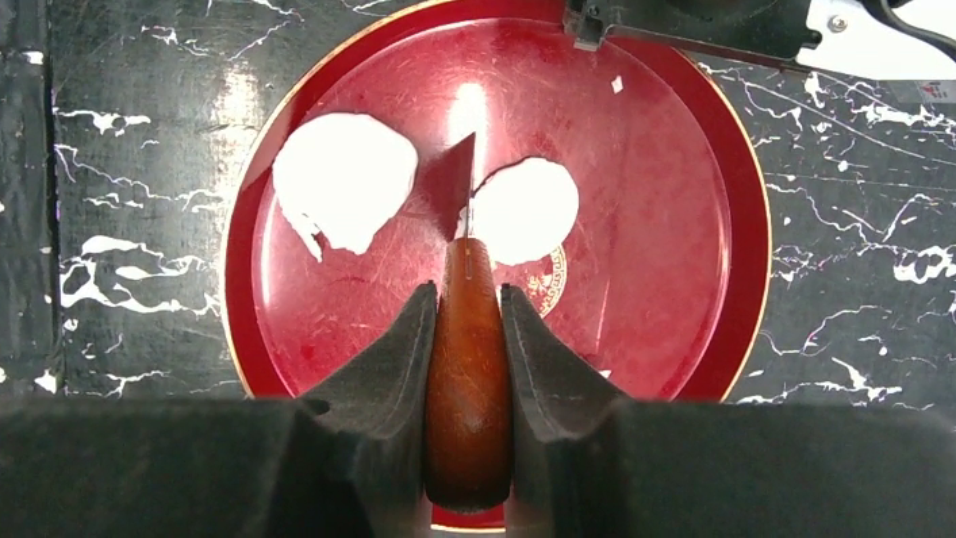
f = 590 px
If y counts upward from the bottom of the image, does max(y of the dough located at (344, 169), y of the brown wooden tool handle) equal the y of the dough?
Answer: Yes
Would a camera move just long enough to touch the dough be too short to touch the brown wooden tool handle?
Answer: No
